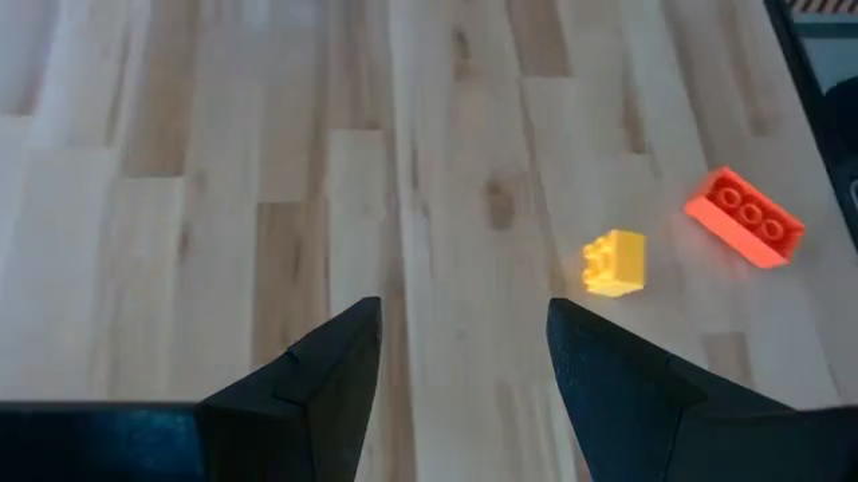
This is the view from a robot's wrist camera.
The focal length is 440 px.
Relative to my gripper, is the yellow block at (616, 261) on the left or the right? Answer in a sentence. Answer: For alignment with the yellow block at (616, 261), the direction of travel is right.
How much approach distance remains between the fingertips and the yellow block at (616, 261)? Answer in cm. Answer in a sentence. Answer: Looking down the gripper's axis, the fingertips are behind the yellow block at (616, 261) by 13.0 cm.
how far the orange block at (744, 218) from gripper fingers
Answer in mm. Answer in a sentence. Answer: Right now, the orange block at (744, 218) is 250 mm from the gripper tips.
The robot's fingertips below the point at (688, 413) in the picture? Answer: No.
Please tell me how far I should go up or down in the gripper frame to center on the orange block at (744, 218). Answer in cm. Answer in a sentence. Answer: In gripper coordinates, the vertical correction needed to align with the orange block at (744, 218) is 2.2 cm down.
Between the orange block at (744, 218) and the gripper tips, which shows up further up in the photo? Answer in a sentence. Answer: The orange block at (744, 218) is further up in the photo.
